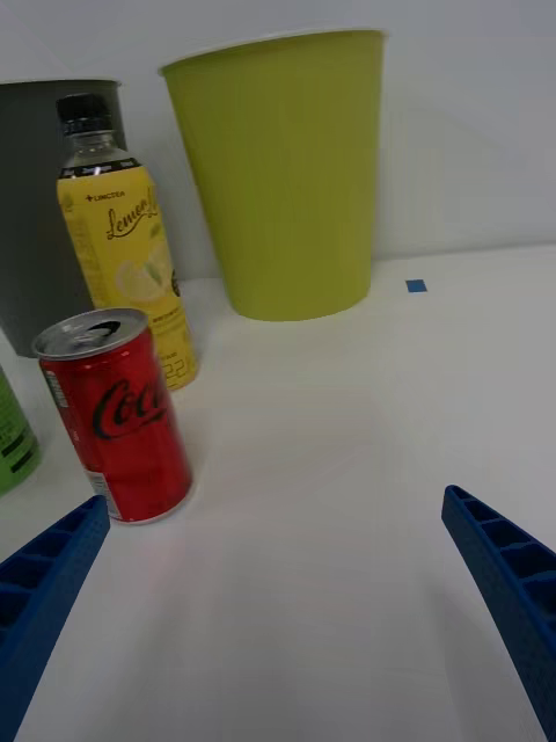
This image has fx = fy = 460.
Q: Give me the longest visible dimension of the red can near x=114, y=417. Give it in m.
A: 0.111 m
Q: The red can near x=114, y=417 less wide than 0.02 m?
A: no
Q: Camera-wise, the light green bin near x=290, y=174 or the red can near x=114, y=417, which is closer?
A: the red can
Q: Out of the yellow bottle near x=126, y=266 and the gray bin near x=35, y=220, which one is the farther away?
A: the gray bin
